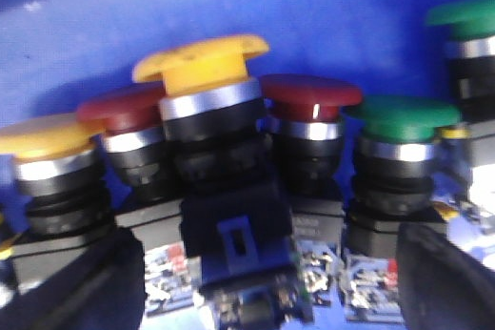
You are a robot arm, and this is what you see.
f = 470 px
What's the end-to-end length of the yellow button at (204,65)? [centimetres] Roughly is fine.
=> 4 cm or so.
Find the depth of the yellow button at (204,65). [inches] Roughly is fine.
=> Roughly 5 in.
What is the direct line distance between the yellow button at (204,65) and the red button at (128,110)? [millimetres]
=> I get 34 mm.
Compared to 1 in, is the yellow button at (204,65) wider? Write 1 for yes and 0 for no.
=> 0
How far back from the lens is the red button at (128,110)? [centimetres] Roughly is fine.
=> Roughly 15 cm from the viewpoint.
